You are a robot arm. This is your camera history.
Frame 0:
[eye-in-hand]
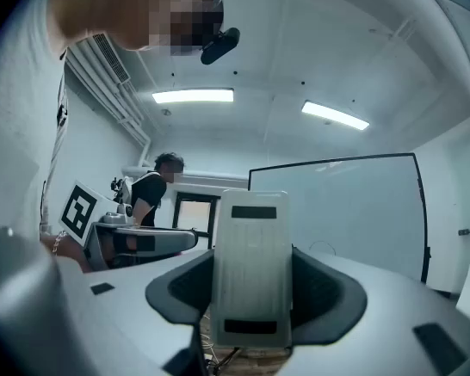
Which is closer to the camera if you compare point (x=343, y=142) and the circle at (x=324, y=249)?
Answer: circle at (x=324, y=249)
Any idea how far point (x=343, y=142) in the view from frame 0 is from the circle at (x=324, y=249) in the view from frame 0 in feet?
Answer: 10
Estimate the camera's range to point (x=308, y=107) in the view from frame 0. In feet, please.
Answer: 5
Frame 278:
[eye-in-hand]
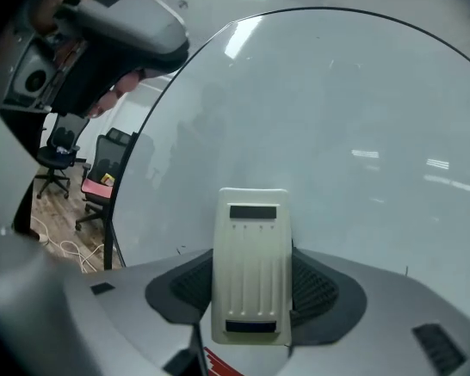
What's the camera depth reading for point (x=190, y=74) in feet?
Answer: 1
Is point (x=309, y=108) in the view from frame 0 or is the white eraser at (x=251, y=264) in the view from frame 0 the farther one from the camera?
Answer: point (x=309, y=108) in the view from frame 0
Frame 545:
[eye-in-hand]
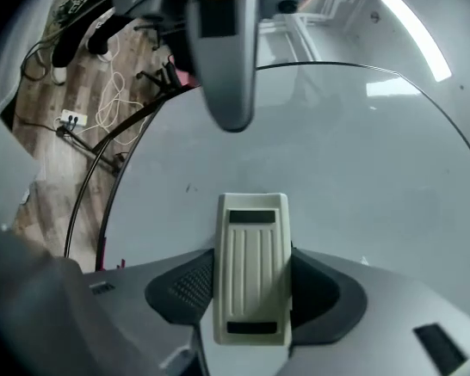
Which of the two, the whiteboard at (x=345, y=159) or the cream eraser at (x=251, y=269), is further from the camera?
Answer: whiteboard
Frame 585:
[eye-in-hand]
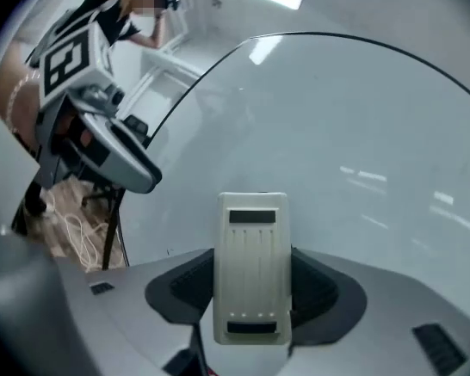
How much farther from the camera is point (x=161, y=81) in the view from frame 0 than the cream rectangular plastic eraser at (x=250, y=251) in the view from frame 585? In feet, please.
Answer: 5
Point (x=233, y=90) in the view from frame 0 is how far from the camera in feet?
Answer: 5
